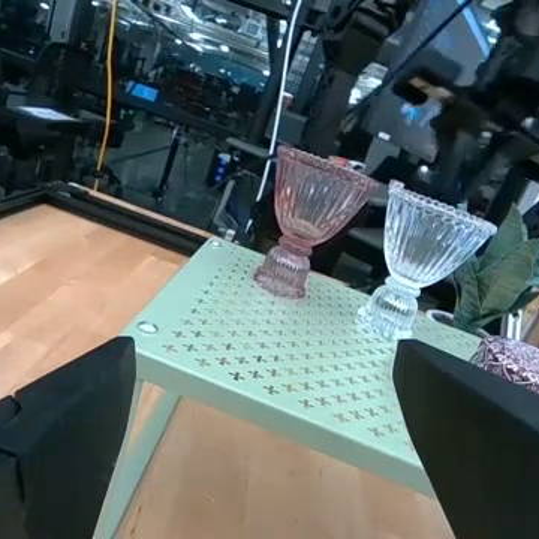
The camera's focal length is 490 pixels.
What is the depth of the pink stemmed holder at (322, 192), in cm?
31.3
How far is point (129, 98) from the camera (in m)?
2.909
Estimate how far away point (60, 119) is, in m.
2.125
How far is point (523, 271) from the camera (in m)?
0.568
